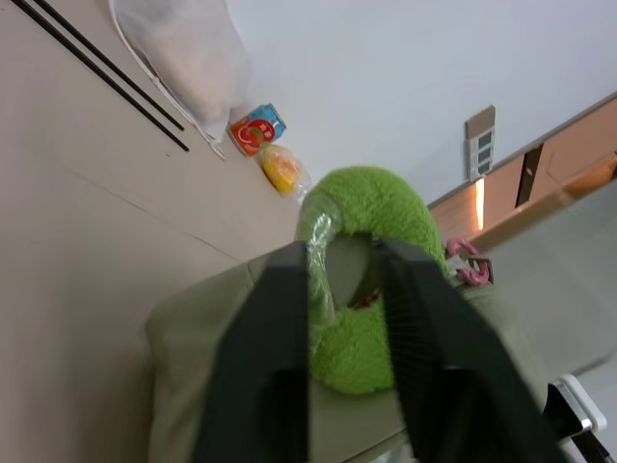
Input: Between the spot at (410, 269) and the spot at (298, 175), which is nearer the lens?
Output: spot at (410, 269)
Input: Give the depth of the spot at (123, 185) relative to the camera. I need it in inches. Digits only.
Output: 10.8
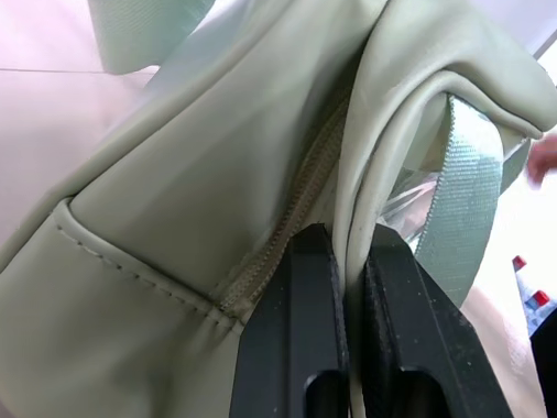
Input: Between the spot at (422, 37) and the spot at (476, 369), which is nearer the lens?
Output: spot at (476, 369)
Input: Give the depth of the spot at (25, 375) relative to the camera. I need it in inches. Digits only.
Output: 3.5
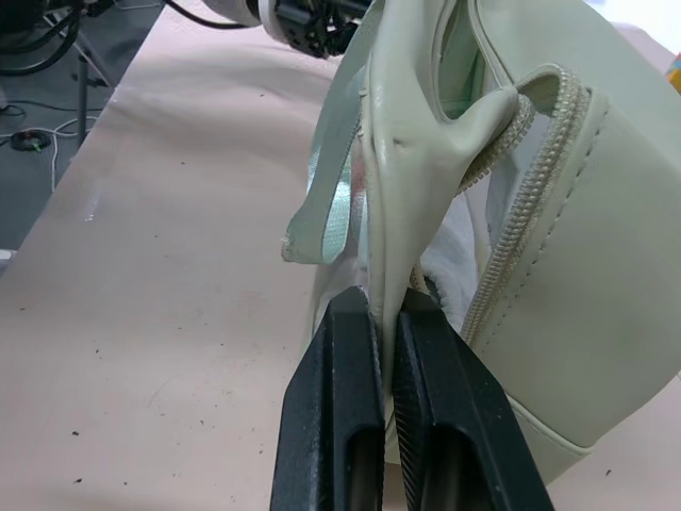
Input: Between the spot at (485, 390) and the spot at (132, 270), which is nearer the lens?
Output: spot at (485, 390)
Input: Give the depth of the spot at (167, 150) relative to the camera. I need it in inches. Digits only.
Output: 12.3
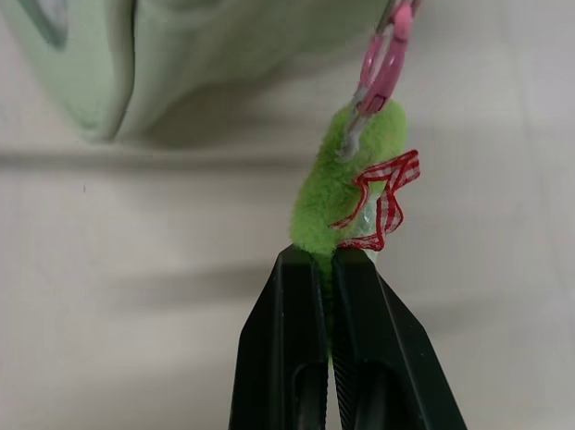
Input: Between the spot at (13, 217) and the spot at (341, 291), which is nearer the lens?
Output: spot at (341, 291)
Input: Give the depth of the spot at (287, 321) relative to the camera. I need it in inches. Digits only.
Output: 2.6
